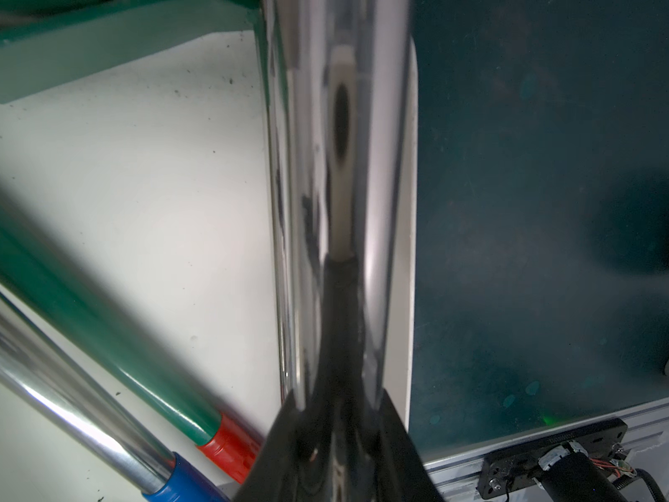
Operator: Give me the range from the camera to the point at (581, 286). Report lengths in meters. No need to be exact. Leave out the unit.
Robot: 0.27
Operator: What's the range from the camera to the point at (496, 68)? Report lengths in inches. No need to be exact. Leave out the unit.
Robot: 7
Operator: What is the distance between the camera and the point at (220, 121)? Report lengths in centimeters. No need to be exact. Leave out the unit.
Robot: 15
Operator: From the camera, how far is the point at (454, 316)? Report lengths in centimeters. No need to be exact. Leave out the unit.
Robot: 25
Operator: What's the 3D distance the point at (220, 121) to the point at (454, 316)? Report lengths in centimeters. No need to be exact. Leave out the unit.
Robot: 23
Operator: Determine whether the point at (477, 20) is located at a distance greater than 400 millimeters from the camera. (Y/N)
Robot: N
